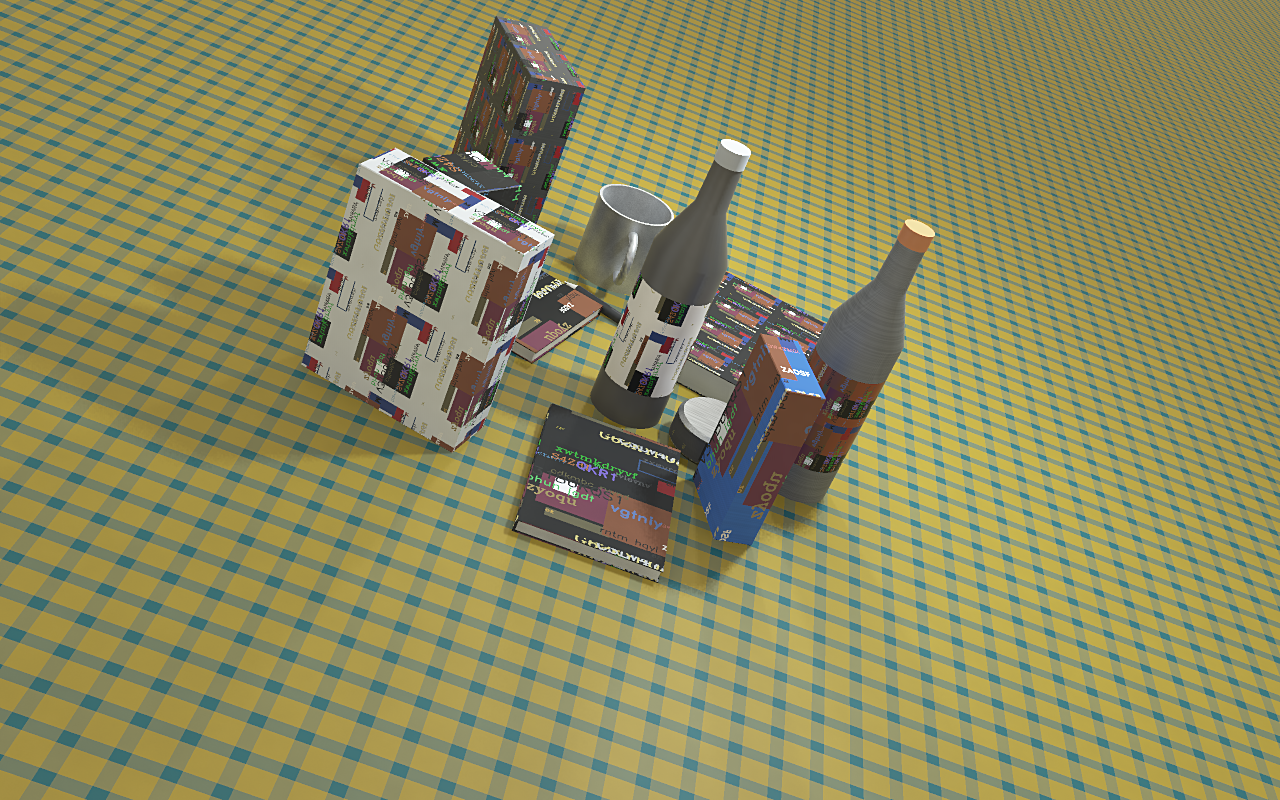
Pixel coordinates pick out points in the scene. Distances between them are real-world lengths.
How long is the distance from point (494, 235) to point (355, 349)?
0.191 metres

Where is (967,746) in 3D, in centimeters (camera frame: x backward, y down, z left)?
(-129.8, 29.6, -27.9)

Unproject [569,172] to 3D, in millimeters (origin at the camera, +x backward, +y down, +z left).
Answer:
(-1971, -295, 91)

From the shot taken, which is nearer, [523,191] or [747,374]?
[747,374]

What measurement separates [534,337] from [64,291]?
0.457m

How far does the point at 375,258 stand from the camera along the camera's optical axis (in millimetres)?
1331

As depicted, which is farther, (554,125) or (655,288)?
(554,125)

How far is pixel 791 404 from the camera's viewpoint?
133.6 centimetres

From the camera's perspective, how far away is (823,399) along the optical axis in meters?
1.340

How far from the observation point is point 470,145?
176.7 centimetres

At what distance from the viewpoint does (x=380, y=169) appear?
1305 mm

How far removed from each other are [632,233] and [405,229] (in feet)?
1.433

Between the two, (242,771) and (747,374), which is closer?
(242,771)

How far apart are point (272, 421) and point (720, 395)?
500mm

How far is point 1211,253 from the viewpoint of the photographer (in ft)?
8.673

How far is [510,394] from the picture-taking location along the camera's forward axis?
1.494m

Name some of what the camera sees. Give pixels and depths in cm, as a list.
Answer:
- bottle [856, 364]: 143.3 cm

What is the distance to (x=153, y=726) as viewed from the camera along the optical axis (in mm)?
1012
